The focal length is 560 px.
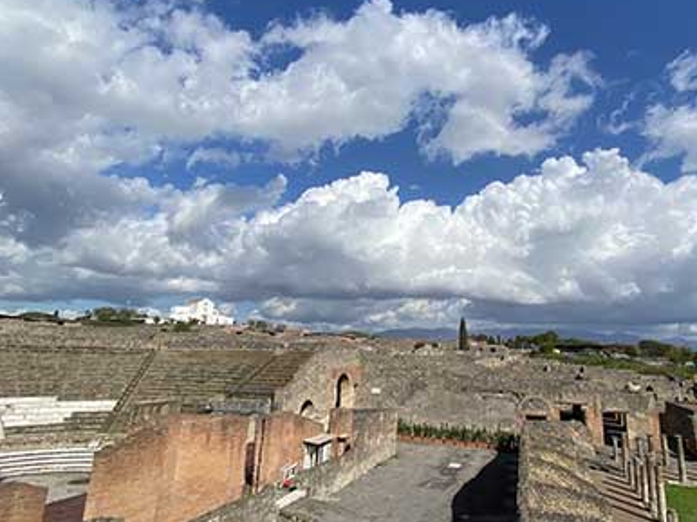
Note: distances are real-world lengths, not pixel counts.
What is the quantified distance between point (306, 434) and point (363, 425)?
2.40 metres

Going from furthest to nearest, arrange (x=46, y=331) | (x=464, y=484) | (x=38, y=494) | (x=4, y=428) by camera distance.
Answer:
(x=46, y=331)
(x=4, y=428)
(x=464, y=484)
(x=38, y=494)

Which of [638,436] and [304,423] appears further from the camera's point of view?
[638,436]

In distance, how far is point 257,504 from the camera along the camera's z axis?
1489cm

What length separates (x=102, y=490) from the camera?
1546 centimetres

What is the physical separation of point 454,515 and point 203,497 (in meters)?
7.51

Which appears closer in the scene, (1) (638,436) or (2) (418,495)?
(2) (418,495)

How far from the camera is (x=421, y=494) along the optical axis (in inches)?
771

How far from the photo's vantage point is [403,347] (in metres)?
52.1

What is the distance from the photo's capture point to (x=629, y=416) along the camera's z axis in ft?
100

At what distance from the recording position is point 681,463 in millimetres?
23690

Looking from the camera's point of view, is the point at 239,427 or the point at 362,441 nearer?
the point at 239,427

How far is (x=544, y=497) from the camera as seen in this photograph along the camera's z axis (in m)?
13.4

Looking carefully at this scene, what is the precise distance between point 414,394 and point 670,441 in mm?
14848

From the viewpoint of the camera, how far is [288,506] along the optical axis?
1643 cm

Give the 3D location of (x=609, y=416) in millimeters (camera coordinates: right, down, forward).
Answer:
(16909, 10129, 34503)

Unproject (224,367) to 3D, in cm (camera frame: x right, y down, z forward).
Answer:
(-660, 592, 3227)

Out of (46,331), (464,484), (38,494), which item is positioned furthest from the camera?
(46,331)

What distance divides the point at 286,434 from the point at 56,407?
14643mm

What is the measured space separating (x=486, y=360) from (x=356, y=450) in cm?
2428

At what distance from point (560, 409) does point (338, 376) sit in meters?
13.0

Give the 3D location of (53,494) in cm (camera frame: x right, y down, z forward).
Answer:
(-966, 779, 2045)

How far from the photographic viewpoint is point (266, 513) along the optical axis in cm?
1530
